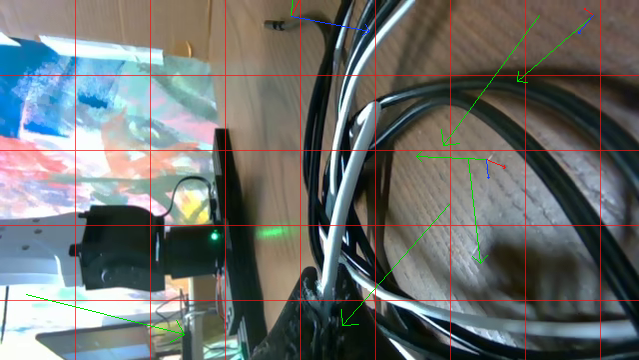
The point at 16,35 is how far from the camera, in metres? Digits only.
0.673
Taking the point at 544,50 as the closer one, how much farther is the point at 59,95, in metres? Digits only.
0.714
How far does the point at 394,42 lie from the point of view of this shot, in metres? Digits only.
0.128
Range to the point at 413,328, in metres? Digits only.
0.116
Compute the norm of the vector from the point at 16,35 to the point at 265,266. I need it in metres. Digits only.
0.779
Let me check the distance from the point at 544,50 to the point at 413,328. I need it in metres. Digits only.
0.096
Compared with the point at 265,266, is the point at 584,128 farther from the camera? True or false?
false
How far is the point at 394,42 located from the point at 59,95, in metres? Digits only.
0.951
